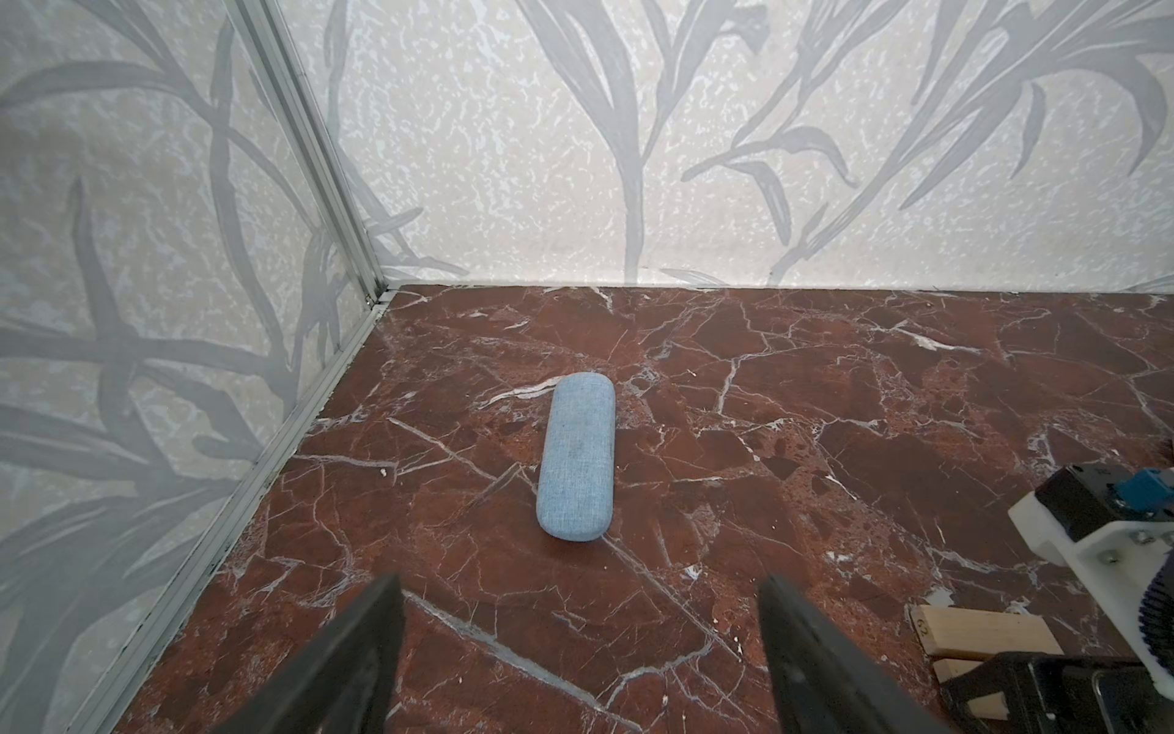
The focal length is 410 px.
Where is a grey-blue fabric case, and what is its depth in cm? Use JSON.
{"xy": [576, 475], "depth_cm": 33.0}
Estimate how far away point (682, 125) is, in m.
0.480
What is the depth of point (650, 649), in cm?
27.8
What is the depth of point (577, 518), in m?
0.311
